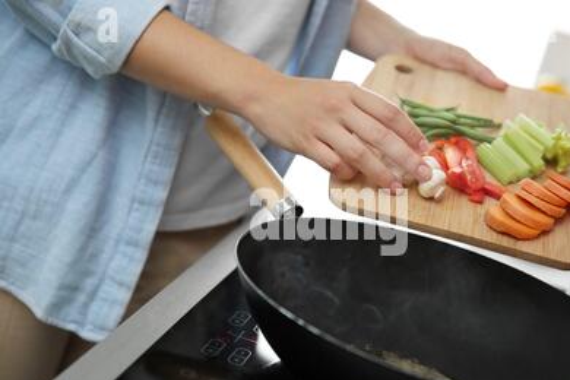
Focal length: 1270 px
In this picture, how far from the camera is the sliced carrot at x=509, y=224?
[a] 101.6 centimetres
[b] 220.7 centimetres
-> a
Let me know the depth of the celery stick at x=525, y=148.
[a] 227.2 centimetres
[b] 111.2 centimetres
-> b
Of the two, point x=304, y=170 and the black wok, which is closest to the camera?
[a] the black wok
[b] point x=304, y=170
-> a
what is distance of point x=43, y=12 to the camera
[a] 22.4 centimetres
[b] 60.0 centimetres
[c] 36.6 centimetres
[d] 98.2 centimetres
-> d
